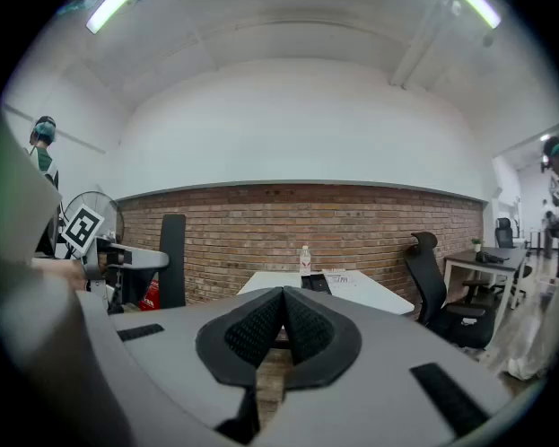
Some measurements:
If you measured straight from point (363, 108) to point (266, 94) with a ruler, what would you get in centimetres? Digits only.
89.5
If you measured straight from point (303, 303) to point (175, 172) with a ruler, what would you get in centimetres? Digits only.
140.0
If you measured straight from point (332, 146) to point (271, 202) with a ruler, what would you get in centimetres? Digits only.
63.7
